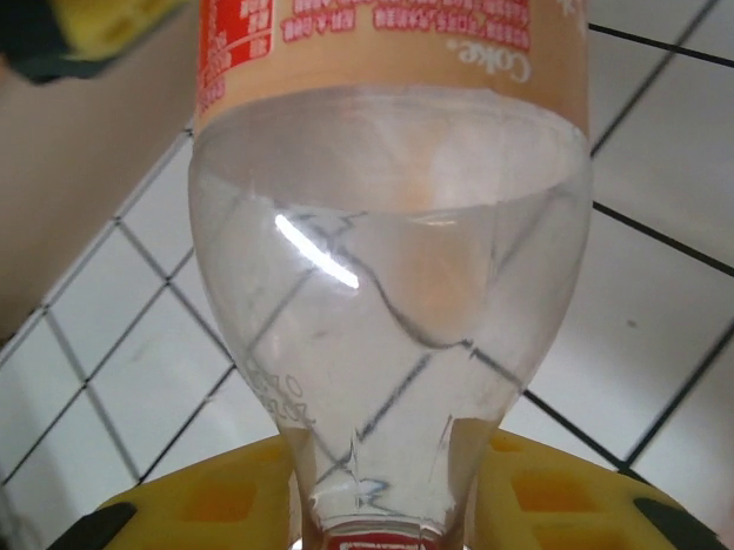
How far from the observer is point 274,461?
0.073 meters

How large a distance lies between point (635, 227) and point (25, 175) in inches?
18.60

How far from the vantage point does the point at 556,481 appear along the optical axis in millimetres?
65

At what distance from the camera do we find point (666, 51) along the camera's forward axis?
256 mm

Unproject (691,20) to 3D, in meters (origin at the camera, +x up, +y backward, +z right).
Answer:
(0.141, -0.256, 0.179)

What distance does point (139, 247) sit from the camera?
0.381m

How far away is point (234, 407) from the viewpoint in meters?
0.289

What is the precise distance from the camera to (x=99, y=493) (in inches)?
12.18

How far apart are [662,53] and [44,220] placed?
50.1 cm

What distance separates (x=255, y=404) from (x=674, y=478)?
0.218 meters

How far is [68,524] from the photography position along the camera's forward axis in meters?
0.310

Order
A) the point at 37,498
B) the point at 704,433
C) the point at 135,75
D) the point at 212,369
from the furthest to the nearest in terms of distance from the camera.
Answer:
the point at 135,75 > the point at 37,498 > the point at 212,369 > the point at 704,433

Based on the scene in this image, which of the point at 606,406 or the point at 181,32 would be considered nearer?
the point at 606,406

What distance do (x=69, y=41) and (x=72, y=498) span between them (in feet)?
1.058

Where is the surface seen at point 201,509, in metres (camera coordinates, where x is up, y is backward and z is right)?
(-0.032, -0.062, -0.022)

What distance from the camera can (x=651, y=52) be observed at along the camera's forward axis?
26.0 centimetres

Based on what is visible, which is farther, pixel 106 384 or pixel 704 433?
pixel 106 384

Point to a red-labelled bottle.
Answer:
(392, 312)
